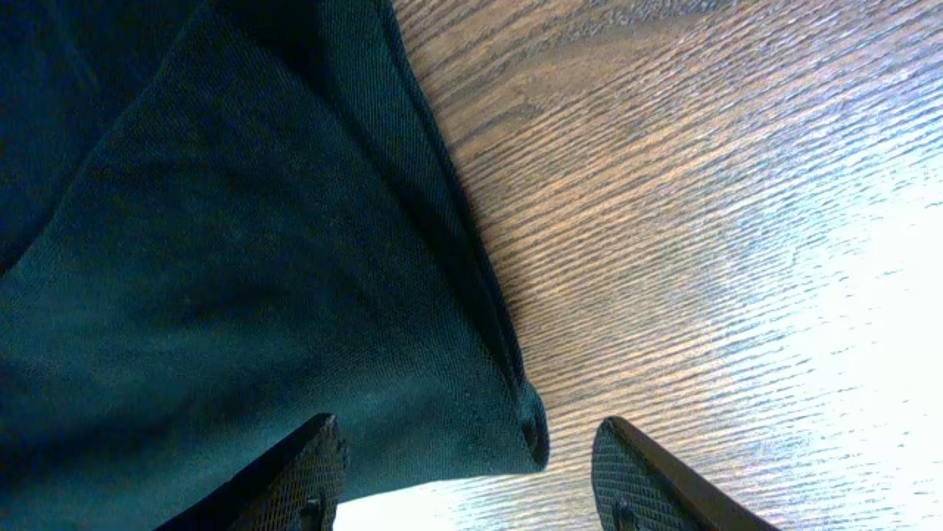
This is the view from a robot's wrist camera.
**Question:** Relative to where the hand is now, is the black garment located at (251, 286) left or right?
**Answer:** left

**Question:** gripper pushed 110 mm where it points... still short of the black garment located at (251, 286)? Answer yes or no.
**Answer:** no

